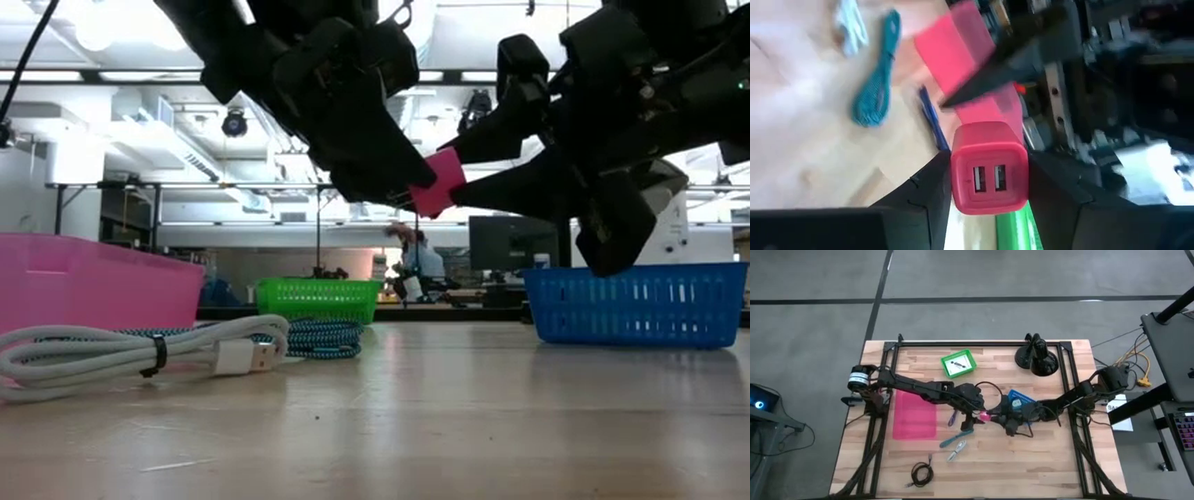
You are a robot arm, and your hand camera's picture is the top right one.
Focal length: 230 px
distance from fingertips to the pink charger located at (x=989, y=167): 0.6 in
